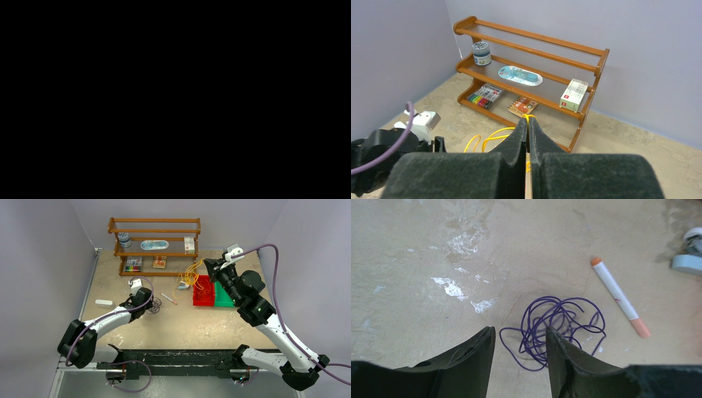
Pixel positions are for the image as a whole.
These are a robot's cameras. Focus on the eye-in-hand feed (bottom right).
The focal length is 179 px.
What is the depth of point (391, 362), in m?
0.19
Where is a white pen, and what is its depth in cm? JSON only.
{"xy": [617, 296], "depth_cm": 22.1}
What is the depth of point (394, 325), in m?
0.19
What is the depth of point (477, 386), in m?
0.09
